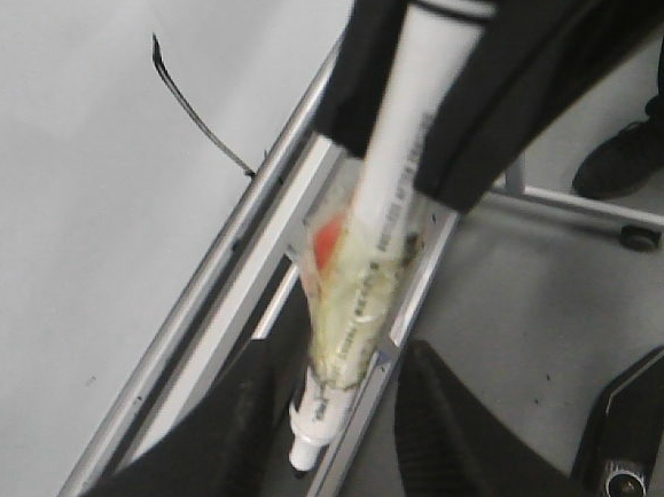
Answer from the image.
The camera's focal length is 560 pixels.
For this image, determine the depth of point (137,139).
281 mm
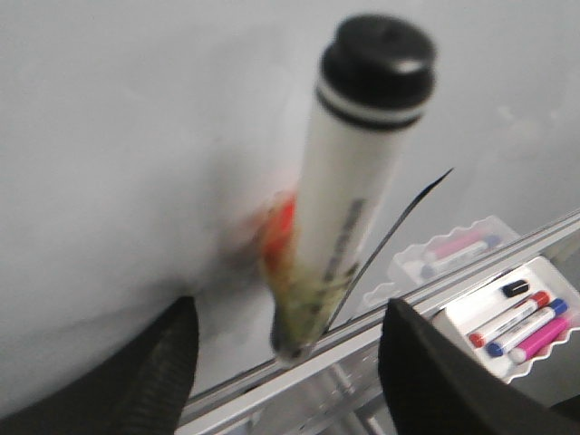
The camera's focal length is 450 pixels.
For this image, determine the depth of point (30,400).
124 mm
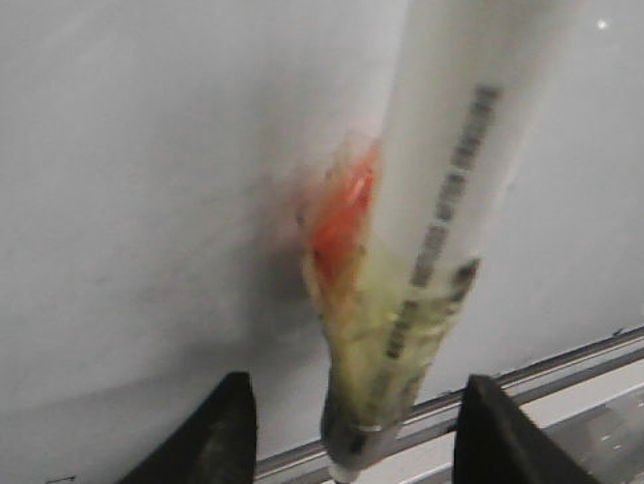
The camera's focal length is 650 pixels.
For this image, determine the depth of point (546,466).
83 mm
